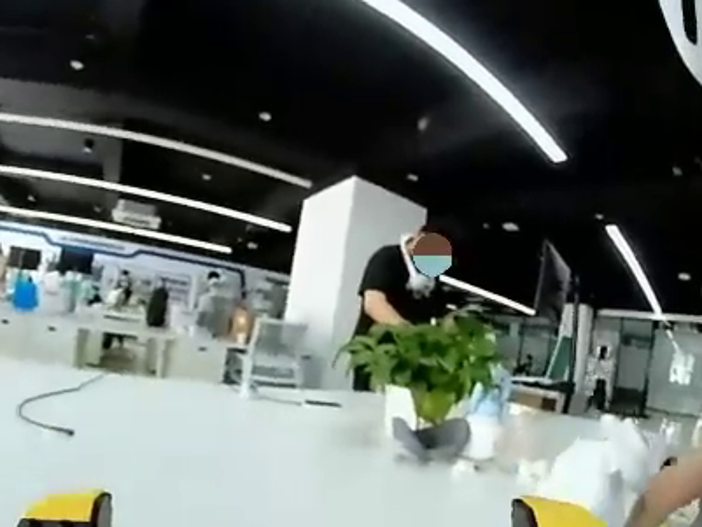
Input: Work out whether the spot at (365, 42) or the spot at (55, 487) is the more distant one.
Output: the spot at (365, 42)
Input: From this vantage point, how far off is the table at (245, 494) in meters?
Output: about 0.41 m
Input: For this image, determine the depth of the spot at (333, 86). (in meters)
Output: about 2.47 m
Input: Can you tell how far the potted green plant is from the camera in meters?
Output: about 0.75 m
